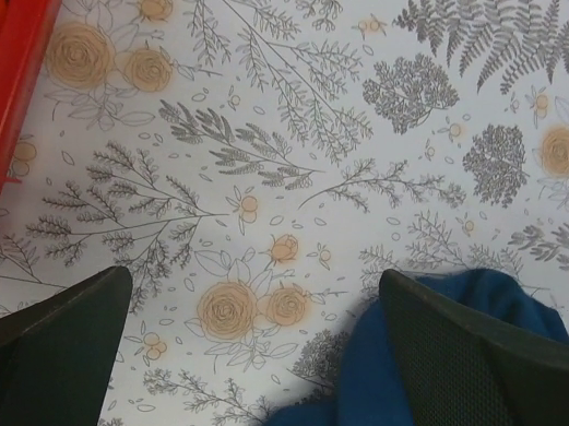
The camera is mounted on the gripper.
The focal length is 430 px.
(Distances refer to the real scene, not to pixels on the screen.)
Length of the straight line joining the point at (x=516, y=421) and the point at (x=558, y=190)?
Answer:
33.6 centimeters
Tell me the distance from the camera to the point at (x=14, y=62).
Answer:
17.1 centimeters
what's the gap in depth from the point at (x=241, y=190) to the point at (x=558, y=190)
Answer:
7.4 centimeters
